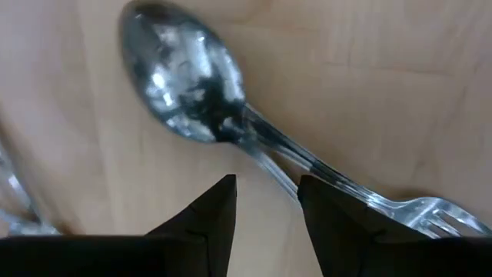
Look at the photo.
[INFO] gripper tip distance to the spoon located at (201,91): 4.9 cm
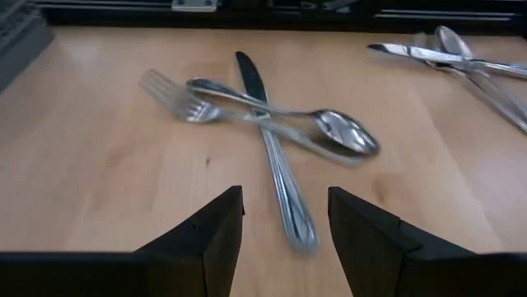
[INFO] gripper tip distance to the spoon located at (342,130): 12.9 cm
